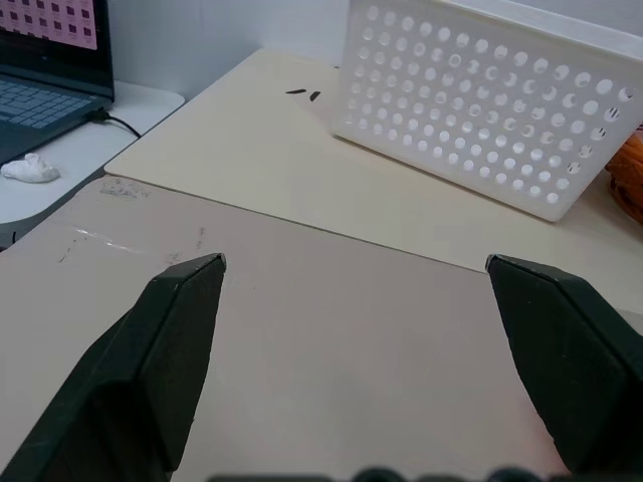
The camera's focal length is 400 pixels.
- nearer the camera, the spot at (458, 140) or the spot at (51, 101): the spot at (458, 140)
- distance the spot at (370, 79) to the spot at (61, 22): 42.1 centimeters
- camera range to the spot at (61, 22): 49.1 centimeters
